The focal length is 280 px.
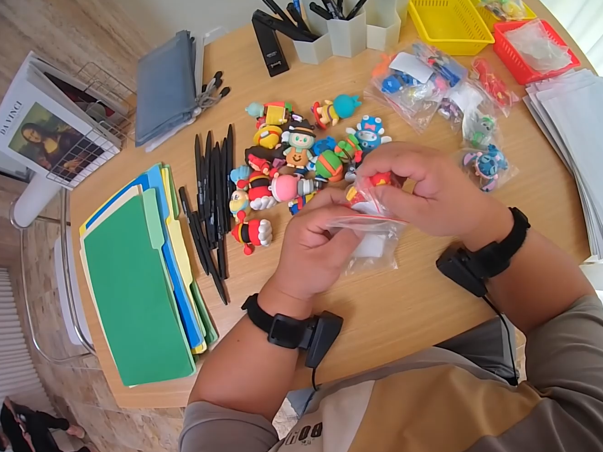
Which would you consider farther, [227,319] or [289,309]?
[227,319]

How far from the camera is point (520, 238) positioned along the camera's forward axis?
0.222 meters

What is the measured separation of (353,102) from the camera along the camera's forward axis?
34.5 centimetres

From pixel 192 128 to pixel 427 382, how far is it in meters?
0.504

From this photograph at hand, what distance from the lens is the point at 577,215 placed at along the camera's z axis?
26.8 centimetres

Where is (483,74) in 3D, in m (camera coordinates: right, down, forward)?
(0.254, -0.227, 0.302)

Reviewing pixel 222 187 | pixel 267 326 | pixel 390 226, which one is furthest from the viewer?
pixel 222 187

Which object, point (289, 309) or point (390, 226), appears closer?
point (390, 226)

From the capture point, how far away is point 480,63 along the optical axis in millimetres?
302

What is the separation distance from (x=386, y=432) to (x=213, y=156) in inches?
16.64

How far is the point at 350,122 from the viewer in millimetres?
365

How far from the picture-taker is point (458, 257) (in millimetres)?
280

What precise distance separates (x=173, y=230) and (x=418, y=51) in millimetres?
432

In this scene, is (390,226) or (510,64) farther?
(510,64)

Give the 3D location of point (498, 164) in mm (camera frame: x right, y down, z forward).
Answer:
(252, -83, 292)

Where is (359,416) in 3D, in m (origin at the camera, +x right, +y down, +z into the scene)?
(0.052, 0.207, 0.247)

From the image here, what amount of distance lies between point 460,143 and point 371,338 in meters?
0.290

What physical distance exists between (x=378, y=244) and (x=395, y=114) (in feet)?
0.608

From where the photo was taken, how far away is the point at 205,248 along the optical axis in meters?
0.388

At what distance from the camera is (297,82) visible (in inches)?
15.70

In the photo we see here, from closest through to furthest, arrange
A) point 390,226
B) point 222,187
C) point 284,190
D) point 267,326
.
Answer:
point 390,226 < point 267,326 < point 284,190 < point 222,187

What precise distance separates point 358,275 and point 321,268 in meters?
0.085

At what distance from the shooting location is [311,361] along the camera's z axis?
0.314 m
